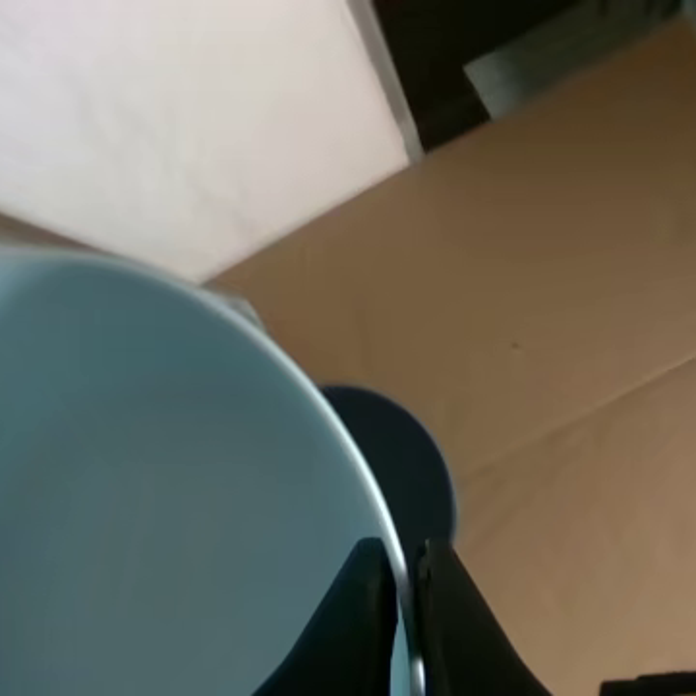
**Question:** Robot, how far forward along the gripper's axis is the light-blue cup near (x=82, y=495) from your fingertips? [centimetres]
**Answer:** 2.8 centimetres

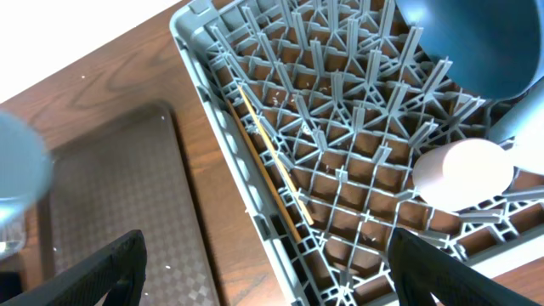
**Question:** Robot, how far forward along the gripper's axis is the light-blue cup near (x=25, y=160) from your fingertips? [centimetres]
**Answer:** 14.9 centimetres

